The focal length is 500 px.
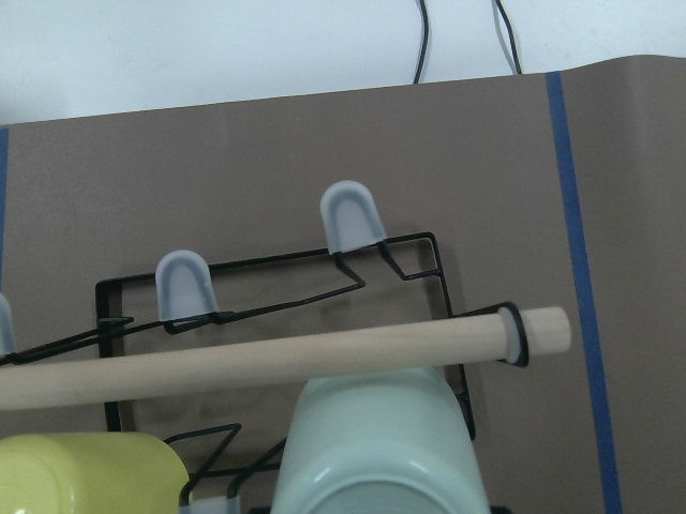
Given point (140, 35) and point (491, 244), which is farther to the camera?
point (140, 35)

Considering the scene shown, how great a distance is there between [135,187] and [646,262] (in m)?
0.349

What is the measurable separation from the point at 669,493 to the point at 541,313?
0.241 metres

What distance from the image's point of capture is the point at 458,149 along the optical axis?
34.0 centimetres

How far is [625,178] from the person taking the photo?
328 millimetres

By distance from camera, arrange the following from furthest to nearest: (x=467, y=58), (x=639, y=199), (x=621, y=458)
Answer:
(x=467, y=58), (x=639, y=199), (x=621, y=458)

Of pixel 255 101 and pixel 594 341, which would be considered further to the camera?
pixel 255 101

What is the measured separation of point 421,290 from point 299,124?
144mm

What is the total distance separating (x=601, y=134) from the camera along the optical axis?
0.333 meters

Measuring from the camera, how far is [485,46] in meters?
0.456

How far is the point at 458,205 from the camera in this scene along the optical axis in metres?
0.335

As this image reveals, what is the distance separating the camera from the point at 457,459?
0.136 m

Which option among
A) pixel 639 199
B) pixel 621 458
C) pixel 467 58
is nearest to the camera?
pixel 621 458

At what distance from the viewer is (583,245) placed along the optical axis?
324 mm

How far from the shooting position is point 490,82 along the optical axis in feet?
1.131

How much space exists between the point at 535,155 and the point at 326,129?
14.4cm

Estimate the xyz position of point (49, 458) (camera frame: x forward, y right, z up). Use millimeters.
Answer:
(176, -104, -71)

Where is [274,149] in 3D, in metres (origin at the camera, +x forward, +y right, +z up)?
(0.350, -0.048, 0.077)

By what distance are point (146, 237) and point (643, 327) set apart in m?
0.335

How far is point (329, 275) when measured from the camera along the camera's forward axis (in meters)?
0.334

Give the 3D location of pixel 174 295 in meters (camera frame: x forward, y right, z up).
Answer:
(0.177, -0.060, -0.013)

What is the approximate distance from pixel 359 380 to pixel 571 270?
21.7cm

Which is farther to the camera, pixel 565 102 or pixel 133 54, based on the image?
pixel 133 54
